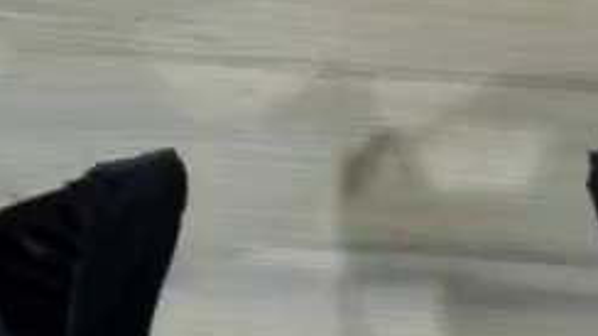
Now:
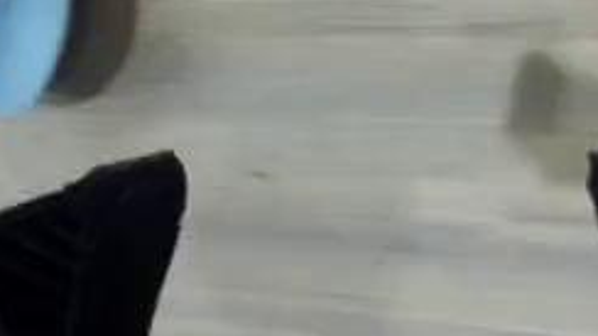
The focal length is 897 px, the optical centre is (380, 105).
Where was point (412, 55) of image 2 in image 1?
[191, 82]
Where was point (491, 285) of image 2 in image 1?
[252, 310]
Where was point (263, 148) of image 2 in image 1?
[24, 169]
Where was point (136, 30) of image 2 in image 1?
out of view
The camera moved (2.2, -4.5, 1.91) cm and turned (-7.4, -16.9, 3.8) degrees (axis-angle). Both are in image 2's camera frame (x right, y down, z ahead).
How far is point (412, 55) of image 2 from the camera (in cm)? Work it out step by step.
Same point in image 1: (191, 82)
Lens distortion: small
Without the rotation = (191, 82) rotated by (7.4, 16.9, -3.8) degrees = (453, -30)
Parallax in y = -30 - 55 = -85 px
Pixels from centre = -30 - 105 = -135 px
Depth = (focal length * move down - pixels from centre * move ahead) / parallax = (897 * (-4.5) - (-135) * 1.91) / (-85) = (-4036.5 - (-257.85)) / (-85) = -3778.65 / (-85) = 44.5 cm
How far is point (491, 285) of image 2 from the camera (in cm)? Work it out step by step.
Same point in image 1: (252, 310)
Lens distortion: small
Without the rotation = (252, 310) rotated by (7.4, 16.9, -3.8) degrees = (528, 190)
Parallax in y = 190 - 285 = -95 px
Pixels from centre = 190 - 105 = 85 px
Depth = (focal length * move down - pixels from centre * move ahead) / parallax = (897 * (-4.5) - 85 * 1.91) / (-95) = (-4036.5 - 162.35) / (-95) = -4198.85 / (-95) = 44.2 cm
